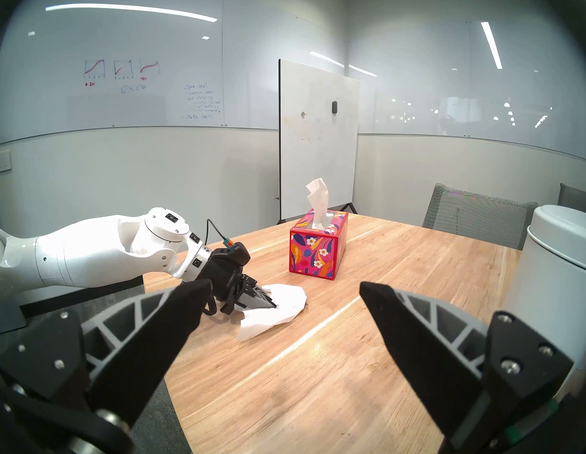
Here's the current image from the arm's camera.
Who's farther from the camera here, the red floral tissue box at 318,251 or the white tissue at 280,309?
The red floral tissue box.
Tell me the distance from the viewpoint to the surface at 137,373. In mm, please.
62 millimetres.
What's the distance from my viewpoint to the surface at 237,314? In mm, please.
461 millimetres.
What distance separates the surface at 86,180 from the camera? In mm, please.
1331 millimetres.
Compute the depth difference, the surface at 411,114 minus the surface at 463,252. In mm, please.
1696 millimetres.
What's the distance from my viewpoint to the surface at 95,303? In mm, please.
1536 millimetres.
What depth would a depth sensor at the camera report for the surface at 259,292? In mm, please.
466 millimetres.
